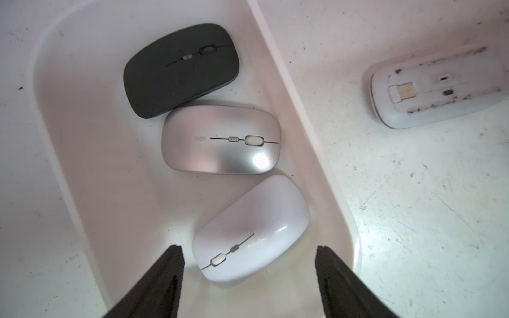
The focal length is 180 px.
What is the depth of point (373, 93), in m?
0.159
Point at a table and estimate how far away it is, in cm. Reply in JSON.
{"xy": [413, 220], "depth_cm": 17.0}
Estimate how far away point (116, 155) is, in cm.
16.3
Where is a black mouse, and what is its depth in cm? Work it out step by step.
Position in the image: (181, 69)
Edges: (125, 91), (233, 44)
Size in the image = √((233 - 125)² + (91 - 44)²) = 118 px
Real size ≈ 10.9 cm
Distance = focal length × real size / size in the image = 180 × 10.9 / 118 = 16.6 cm
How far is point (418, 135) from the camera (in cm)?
17.3
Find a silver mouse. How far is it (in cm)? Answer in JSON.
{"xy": [220, 140], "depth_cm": 15.3}
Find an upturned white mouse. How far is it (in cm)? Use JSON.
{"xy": [441, 90], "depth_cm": 14.9}
